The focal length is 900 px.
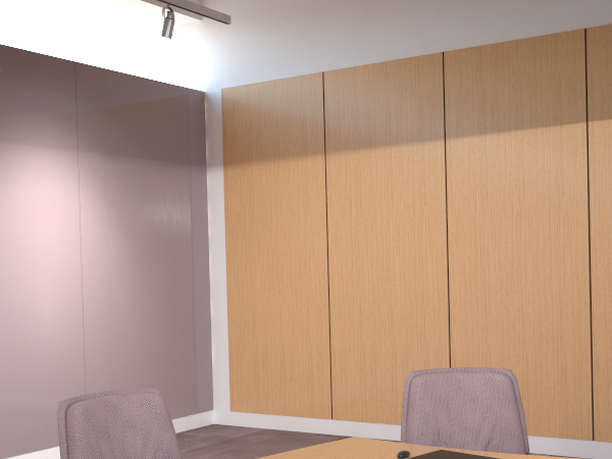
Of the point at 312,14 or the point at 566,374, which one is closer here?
the point at 566,374

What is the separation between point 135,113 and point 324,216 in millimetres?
1787

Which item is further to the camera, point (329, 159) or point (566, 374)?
point (329, 159)

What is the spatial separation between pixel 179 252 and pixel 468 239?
2.57 meters

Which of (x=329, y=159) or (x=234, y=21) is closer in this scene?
(x=329, y=159)

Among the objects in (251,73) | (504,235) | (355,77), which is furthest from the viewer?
(251,73)

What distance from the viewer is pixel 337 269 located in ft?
24.7

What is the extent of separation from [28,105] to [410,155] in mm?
2909

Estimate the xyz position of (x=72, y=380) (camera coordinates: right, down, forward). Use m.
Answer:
(-1.78, 1.15, 6.83)

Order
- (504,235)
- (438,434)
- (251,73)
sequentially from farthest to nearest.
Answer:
(251,73) > (504,235) > (438,434)

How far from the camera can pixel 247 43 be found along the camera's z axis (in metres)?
8.09

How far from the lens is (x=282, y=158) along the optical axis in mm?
7849

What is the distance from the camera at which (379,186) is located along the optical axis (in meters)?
7.32

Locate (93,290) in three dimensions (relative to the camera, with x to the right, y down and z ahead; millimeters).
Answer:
(-1664, 476, 7057)

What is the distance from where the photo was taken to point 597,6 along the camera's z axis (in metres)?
6.43

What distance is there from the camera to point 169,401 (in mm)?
7725

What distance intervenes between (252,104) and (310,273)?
1.60 m

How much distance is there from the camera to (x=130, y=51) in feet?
26.3

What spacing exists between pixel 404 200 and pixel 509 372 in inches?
135

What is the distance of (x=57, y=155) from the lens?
6.83 m

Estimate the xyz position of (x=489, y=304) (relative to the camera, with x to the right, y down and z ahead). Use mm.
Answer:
(1379, 565, 6791)

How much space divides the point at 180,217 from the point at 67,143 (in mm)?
1373

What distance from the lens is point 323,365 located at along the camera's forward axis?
7.57 metres
